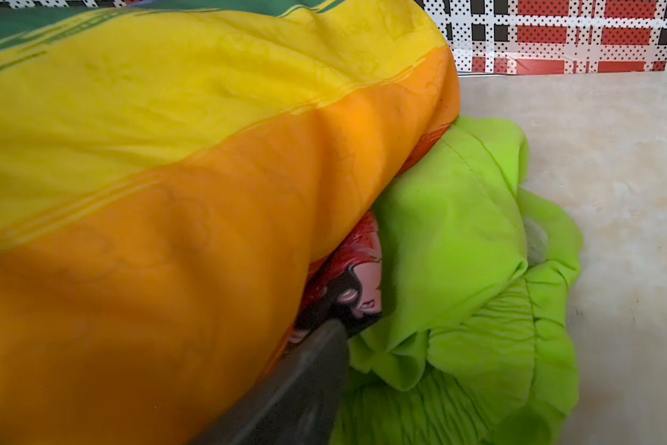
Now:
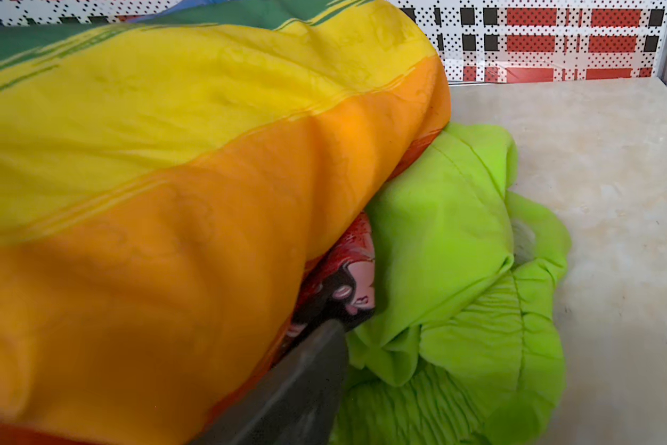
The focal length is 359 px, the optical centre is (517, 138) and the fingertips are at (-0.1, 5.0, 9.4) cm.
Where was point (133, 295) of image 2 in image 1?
[118, 309]
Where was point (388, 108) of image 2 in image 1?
[396, 101]
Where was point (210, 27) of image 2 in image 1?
[210, 13]
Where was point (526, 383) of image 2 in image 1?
[538, 393]
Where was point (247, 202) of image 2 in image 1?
[246, 203]
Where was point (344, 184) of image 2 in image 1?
[351, 181]
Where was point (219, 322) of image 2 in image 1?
[213, 337]
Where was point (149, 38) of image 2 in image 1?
[144, 24]
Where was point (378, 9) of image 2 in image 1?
out of view
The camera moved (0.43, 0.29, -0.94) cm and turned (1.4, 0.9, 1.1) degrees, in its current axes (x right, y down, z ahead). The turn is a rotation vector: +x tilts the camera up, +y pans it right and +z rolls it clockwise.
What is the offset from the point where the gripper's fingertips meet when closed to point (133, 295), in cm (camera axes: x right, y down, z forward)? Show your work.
In image 1: (118, 309)
Lens distortion: small
Without the rotation = (118, 309) rotated by (-1.4, -0.9, -1.1) degrees = (104, 331)
Disparity in y = 331 - 295 = 36 px
Pixels from centre = 331 - 138 = 193 px
Depth = (focal length * move down - pixels from centre * move ahead) / disparity = (359 * 0.29 - 193 * (-0.94)) / 36 = (104.11 - (-181.42)) / 36 = 285.53 / 36 = 7.9 cm
Right of the camera ≈ -8.5 cm
Down from the camera ≈ 3.2 cm
From the fingertips = (right, down, depth) - fingertips = (-8.5, 3.2, 7.9) - (-0.1, 5.0, 9.4) = (-8.4, -1.8, -1.5) cm
If I closed now, would that point be between the fingertips? no
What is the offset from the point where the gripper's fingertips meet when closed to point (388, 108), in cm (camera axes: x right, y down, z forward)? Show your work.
In image 1: (396, 101)
Lens distortion: small
Without the rotation = (396, 101) rotated by (-1.4, -0.9, -1.1) degrees = (389, 112)
Disparity in y = 112 - 108 = 4 px, too small to triangulate
Depth by eye ≈ 18.6 cm
Right of the camera = (x - centre x) * depth / focal length = (388 - 517) * 18.6 / 359 = -6.7 cm
Down from the camera = (y - centre y) * depth / focal length = (108 - 138) * 18.6 / 359 = -1.6 cm
From the fingertips = (right, down, depth) - fingertips = (-6.7, -1.6, 18.6) - (-0.1, 5.0, 9.4) = (-6.6, -6.6, 9.2) cm
If I closed now, would that point be between the fingertips? no
